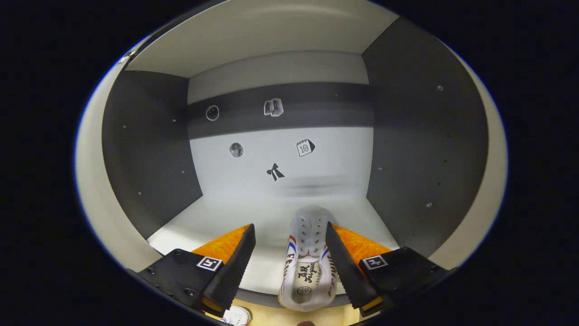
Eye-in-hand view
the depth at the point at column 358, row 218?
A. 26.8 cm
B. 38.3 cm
A
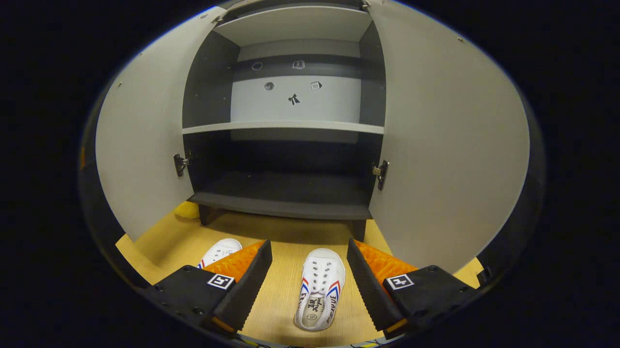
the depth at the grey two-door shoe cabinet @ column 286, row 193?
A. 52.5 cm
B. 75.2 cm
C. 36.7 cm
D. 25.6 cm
C
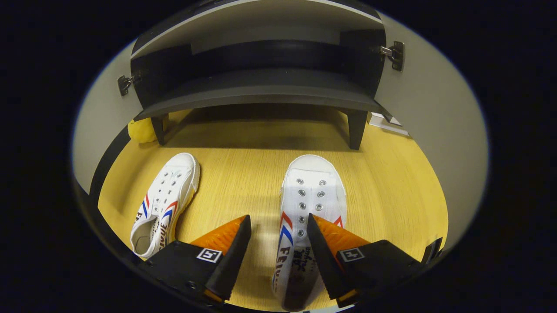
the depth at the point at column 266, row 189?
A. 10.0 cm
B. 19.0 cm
B
